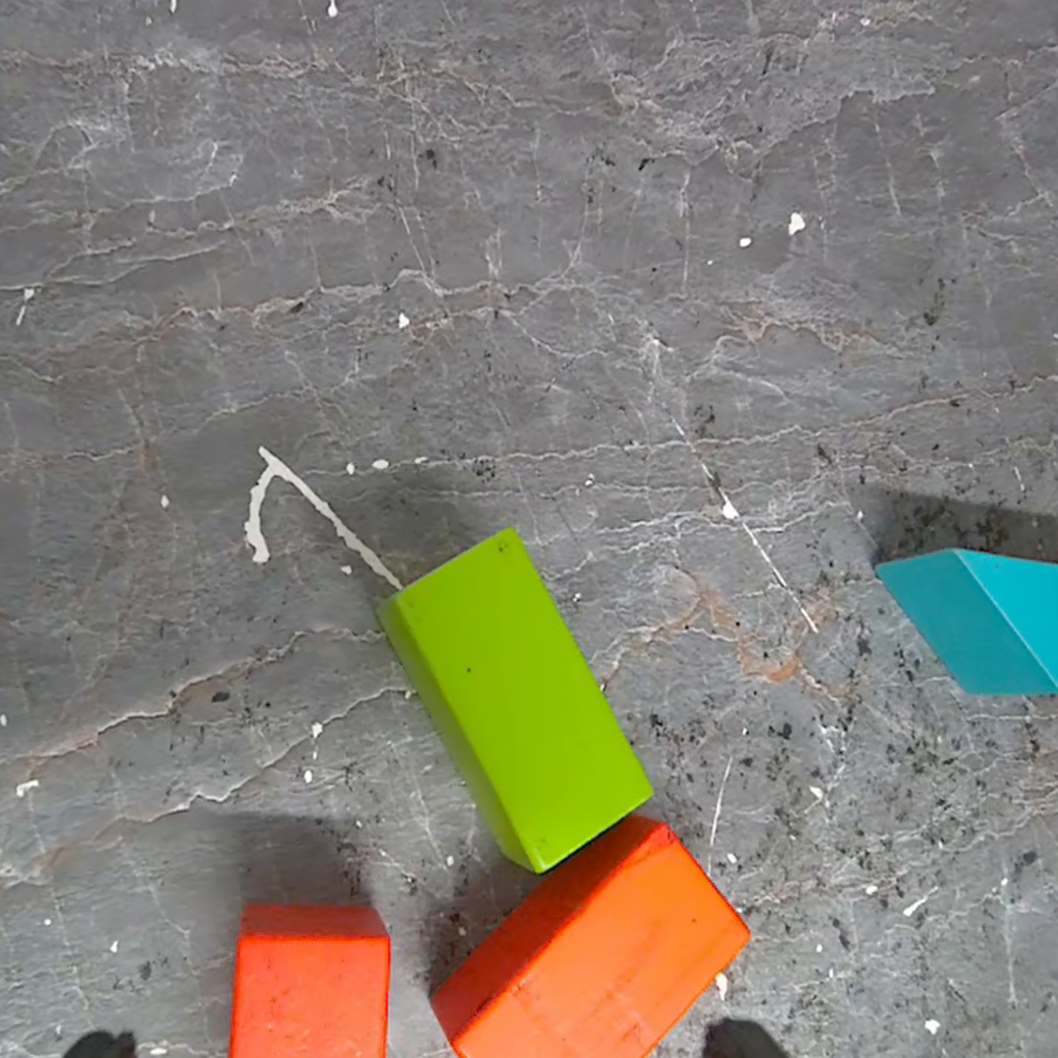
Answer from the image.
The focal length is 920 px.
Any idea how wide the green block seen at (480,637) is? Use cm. 3.3 centimeters
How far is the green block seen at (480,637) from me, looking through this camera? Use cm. 18.8 centimeters
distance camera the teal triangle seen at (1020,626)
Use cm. 20.8 centimeters
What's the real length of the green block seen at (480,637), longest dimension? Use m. 0.060 meters
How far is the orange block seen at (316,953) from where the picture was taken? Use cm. 17.4 centimeters
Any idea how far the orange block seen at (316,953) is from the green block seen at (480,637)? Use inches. 2.6 inches
